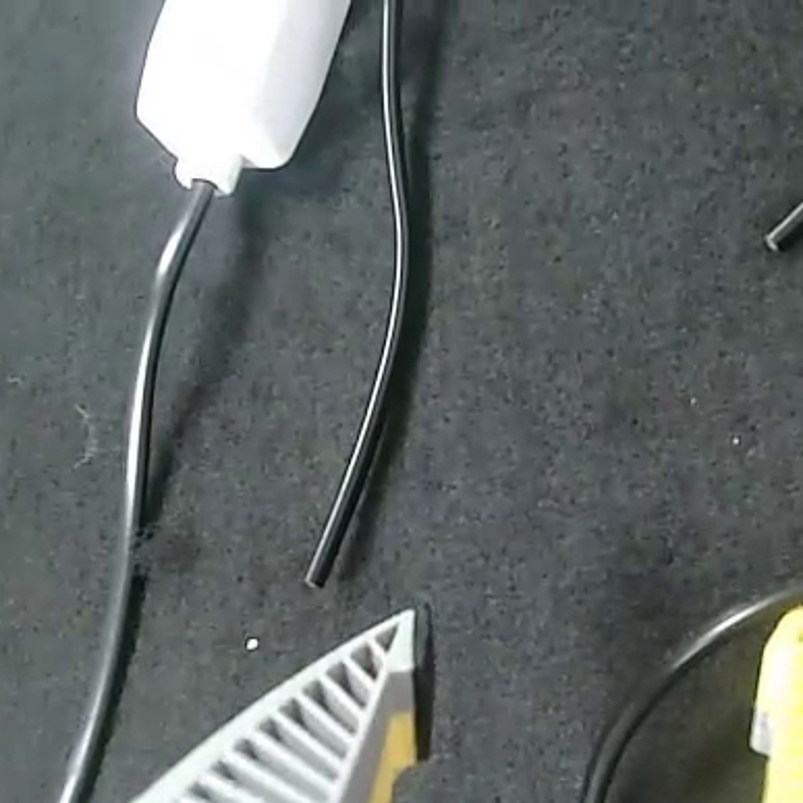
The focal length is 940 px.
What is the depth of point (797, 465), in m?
0.14
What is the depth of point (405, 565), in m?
0.16
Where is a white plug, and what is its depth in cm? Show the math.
Position in the image: (235, 67)
Opposite edges: (145, 62), (316, 105)
Apparent size = √((316 − 145)² + (105 − 62)²) = 176 px
True size ≈ 3.3 cm
Distance = focal length × true size / apparent size = 940 × 3.3 / 176 = 17.6 cm
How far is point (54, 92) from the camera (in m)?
0.22
